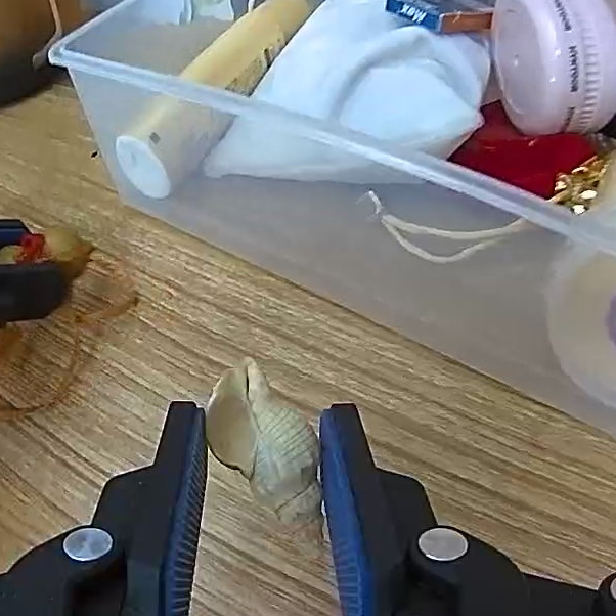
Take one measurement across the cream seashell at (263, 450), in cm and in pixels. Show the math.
Physical span ≈ 1.6 cm
Edges: (240, 472), (302, 416)
Apparent span = sqrt((302 - 240)^2 + (472 - 416)^2) = 84 px
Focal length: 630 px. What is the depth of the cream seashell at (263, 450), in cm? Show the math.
Distance from the camera = focal length * physical span / apparent span = 630 * 1.6 / 84 = 12.0 cm
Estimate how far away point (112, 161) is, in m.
0.23
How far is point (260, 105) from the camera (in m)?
0.16
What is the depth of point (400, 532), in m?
0.08
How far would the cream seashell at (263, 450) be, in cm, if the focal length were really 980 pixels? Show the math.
Distance from the camera = focal length * physical span / apparent span = 980 * 1.6 / 84 = 18.7 cm
